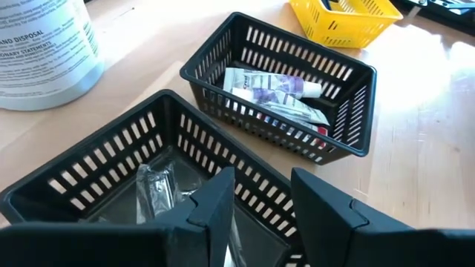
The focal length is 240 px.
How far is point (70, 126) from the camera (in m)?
0.204
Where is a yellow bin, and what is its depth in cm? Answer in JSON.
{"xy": [346, 26], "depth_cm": 30.0}
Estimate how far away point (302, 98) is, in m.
0.261
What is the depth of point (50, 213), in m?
0.134
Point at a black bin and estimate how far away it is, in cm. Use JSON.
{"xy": [248, 44], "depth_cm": 26.0}
